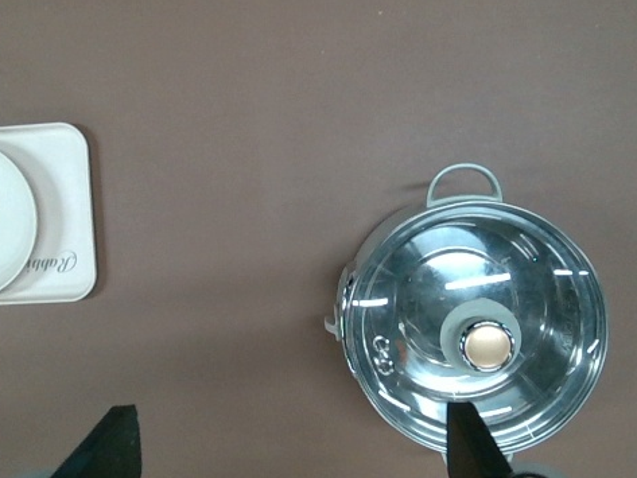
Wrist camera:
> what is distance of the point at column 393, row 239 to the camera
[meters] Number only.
0.489
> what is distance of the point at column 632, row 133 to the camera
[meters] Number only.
0.584
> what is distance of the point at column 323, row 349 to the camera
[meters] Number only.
0.633
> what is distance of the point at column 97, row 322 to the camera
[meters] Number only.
0.656
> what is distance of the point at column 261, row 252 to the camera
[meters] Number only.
0.633
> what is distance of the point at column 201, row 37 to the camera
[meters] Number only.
0.623
